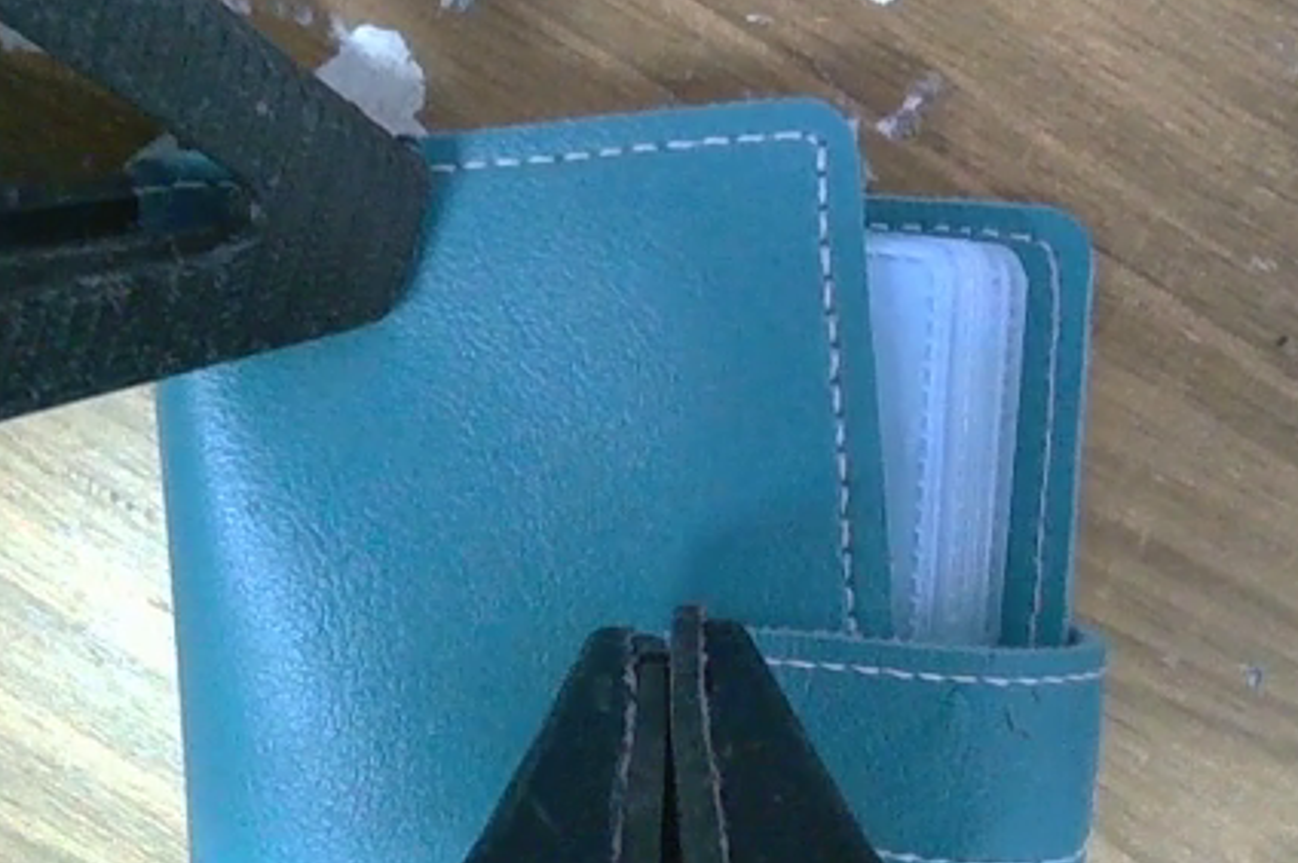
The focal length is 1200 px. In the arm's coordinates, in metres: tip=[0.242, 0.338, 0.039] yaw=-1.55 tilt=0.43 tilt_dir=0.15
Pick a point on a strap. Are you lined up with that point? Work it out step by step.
Strap: pixel (959, 751)
Spot straight below the gripper: (684, 590)
Offset right in the image ≈ 0.025 m
Offset up in the image ≈ -0.008 m
Image right, in the arm's axes = (cos(yaw), sin(yaw)) = (cos(-1.55), sin(-1.55)) = (0.021, -1.000)
Image up, in the arm's axes = (-sin(yaw), cos(yaw)) = (1.000, 0.021)
Move = offset right × image right + offset up × image up = 0.025 × (0.021, -1.000) + (-0.008) × (1.000, 0.021) = (-0.007, -0.025) m
Target = tip + move = (0.242, 0.338) + (-0.007, -0.025) = (0.235, 0.313) m
Distance to move = √((-0.007)² + (-0.025)²) = 0.026 m
Lined up (within 0.02 m)? 0.026 ≥ 0.02, so no
